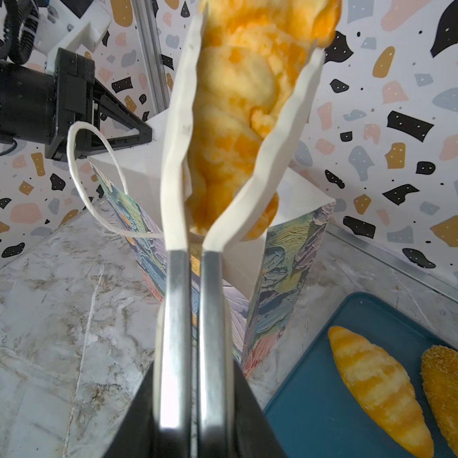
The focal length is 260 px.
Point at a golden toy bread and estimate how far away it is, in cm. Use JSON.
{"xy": [376, 379], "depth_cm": 30.1}
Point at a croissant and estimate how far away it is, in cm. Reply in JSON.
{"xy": [259, 35], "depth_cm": 10.9}
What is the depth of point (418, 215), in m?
0.41
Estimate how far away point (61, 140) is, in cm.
22.2
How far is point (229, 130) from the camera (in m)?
0.11
